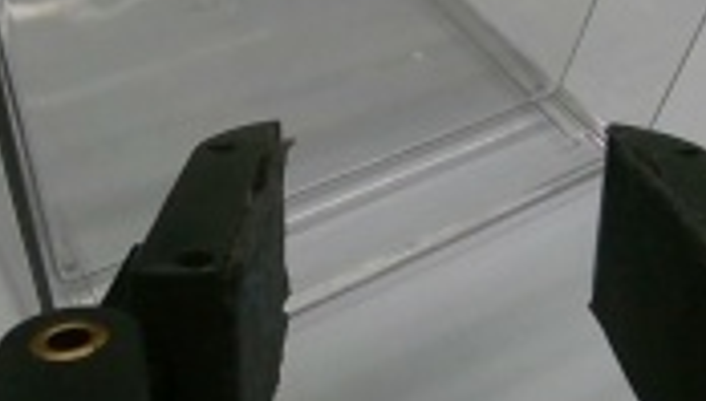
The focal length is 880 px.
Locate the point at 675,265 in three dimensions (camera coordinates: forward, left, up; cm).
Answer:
(8.4, -3.1, -0.6)

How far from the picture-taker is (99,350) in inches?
2.77

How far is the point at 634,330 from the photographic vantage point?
0.09 meters

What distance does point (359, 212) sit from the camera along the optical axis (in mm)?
213

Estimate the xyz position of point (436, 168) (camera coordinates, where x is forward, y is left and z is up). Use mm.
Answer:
(226, -21, 9)

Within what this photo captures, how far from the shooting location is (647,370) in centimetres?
9.1

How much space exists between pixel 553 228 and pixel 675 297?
0.14m

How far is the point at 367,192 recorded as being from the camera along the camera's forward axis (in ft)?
0.72

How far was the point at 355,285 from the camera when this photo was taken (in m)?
0.20

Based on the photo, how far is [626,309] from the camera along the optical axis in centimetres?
9.5

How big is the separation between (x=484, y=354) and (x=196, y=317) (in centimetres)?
12.6

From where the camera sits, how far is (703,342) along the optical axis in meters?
0.08

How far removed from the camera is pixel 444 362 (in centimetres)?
19.0

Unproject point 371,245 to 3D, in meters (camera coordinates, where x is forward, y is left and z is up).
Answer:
(0.208, -0.004, -0.010)
